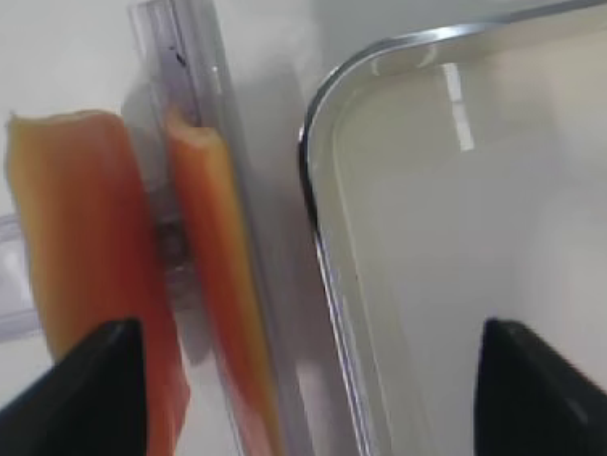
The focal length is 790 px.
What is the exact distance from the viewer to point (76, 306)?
0.135 metres

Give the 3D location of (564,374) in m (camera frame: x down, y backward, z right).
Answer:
(0.018, -0.100, 0.032)

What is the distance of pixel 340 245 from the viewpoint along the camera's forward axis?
224 millimetres

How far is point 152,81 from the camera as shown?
0.703 ft

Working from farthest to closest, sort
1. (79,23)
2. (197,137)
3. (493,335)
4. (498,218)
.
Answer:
(498,218) → (79,23) → (197,137) → (493,335)

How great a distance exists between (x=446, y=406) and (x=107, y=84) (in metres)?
0.138

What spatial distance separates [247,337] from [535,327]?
0.121 metres

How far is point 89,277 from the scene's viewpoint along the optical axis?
0.142 meters

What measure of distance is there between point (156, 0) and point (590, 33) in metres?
0.121

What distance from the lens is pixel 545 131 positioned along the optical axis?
8.88 inches

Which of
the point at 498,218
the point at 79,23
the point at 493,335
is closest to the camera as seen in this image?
the point at 493,335

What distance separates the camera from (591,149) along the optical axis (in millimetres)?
227

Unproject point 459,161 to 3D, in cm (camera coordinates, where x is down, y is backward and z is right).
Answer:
(-1.9, -22.6, 4.5)

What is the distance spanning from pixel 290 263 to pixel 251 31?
6.7cm

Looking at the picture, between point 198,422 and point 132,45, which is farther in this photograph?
point 198,422

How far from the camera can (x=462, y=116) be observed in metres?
0.223

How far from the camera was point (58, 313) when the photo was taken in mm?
131

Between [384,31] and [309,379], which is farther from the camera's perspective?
[309,379]

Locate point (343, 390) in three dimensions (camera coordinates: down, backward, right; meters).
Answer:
(0.048, -0.238, 0.012)

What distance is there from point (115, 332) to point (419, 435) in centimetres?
15.5

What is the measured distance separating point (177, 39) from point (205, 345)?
0.089m

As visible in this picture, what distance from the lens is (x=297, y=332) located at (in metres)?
0.233

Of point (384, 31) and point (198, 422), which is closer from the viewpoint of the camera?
point (384, 31)
